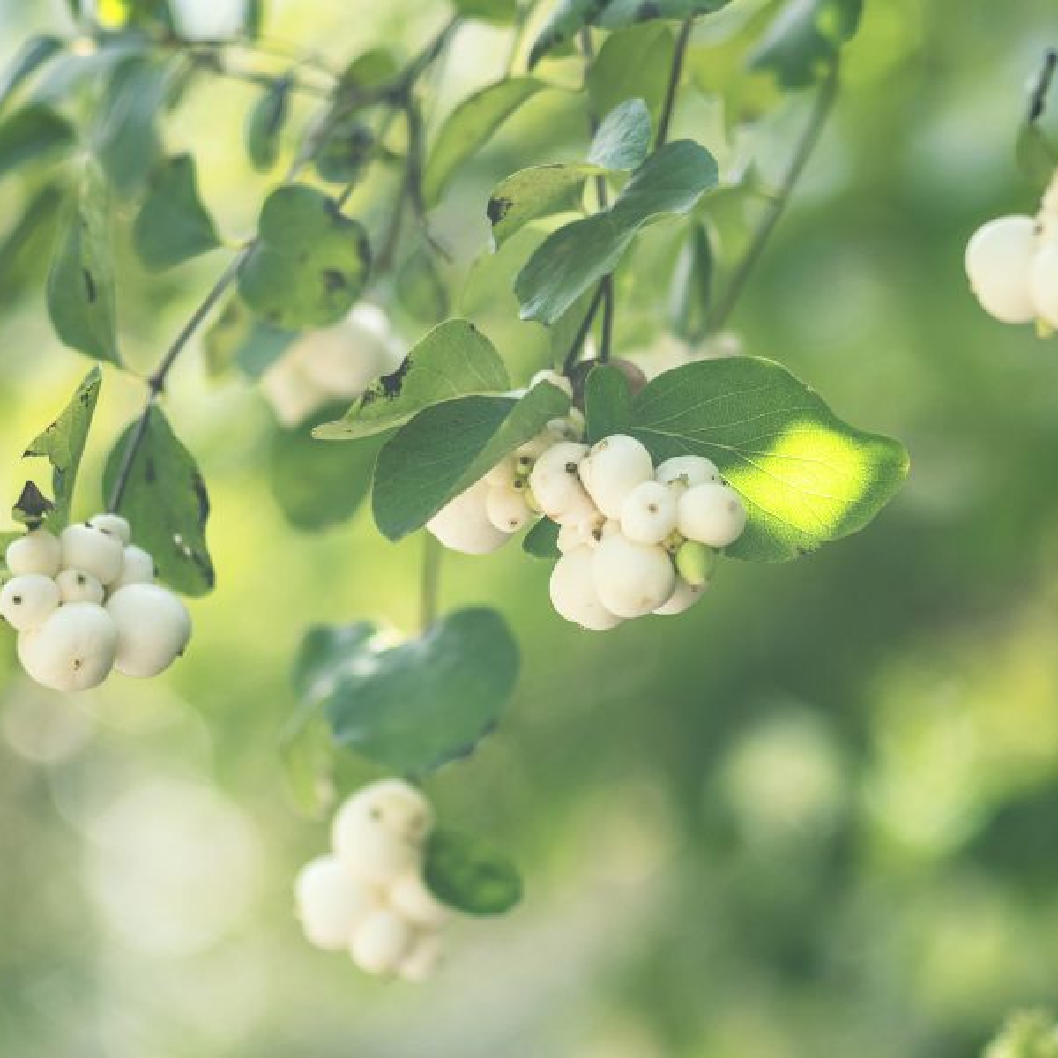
(1) Guess how far the berry stem near (780, 200) is from the lens. Answer in inches. Tell me briefly.
Solution: Looking through the camera, the berry stem near (780, 200) is about 17.0 in away.
